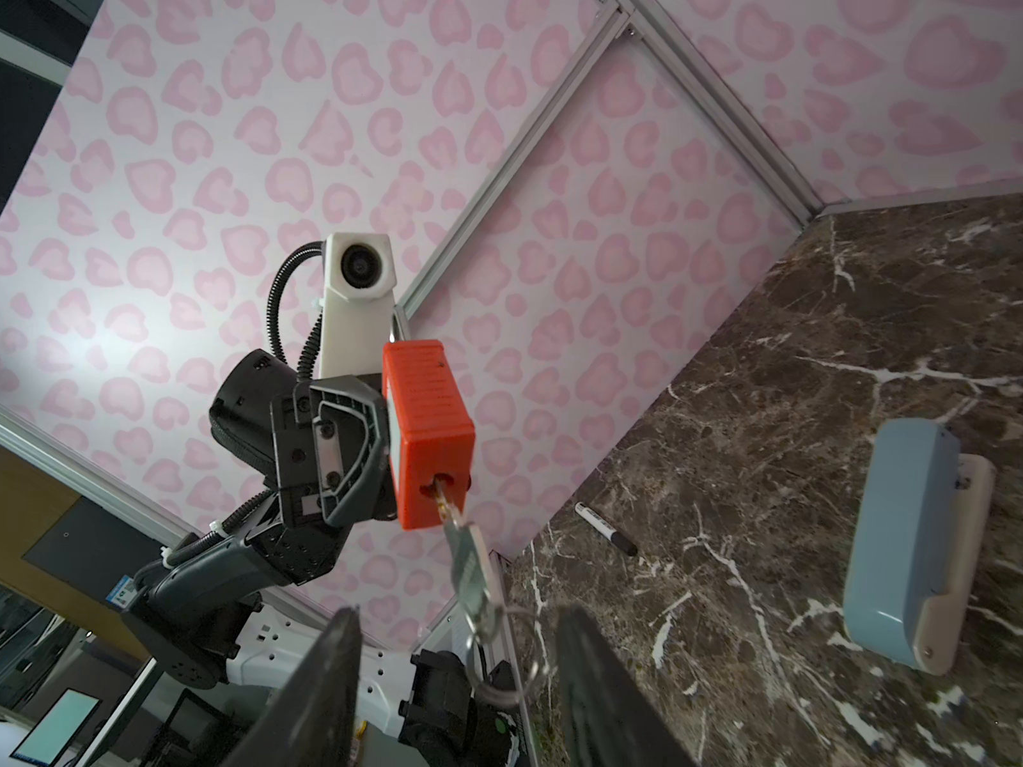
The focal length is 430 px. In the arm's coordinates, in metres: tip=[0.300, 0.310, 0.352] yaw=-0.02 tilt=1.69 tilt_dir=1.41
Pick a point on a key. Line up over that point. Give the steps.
Key: pixel (455, 525)
Where the gripper would land: below the picture
Gap right in the picture ≈ 0.012 m
Gap up in the picture ≈ 0.017 m
Picture right, in the arm's axes = (cos(yaw), sin(yaw)) = (cos(-0.02), sin(-0.02)) = (1.000, -0.020)
Picture up, in the arm's axes = (-sin(yaw), cos(yaw)) = (0.020, 1.000)
Move = gap right * picture right + gap up * picture up = 0.012 * (1.000, -0.020) + 0.017 * (0.020, 1.000) = (0.012, 0.017) m
Target = tip + move = (0.300, 0.310) + (0.012, 0.017) = (0.312, 0.327) m
Length of the move = sqrt(0.012^2 + 0.017^2) = 0.021 m
Lined up before moving (within 0.02 m)? 0.021 >= 0.02, so no
